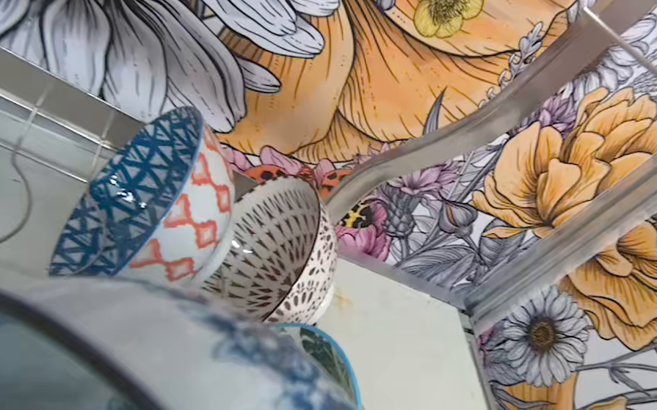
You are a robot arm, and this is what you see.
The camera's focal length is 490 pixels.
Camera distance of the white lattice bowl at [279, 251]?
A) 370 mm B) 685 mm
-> A
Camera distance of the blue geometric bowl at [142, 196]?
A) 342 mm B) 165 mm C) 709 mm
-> A
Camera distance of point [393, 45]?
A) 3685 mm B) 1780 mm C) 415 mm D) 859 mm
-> C
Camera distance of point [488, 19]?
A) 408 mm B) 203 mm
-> A
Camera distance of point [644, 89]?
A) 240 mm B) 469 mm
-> B
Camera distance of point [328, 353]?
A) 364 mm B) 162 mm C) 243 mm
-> C
